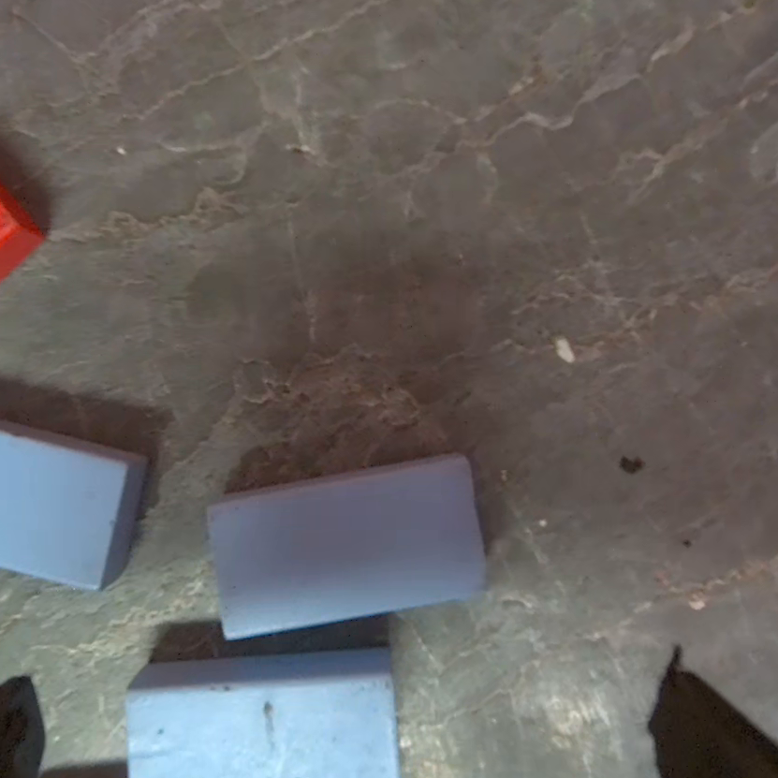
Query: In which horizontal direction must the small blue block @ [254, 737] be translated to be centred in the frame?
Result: Right
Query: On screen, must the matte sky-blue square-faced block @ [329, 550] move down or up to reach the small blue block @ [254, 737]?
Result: Down
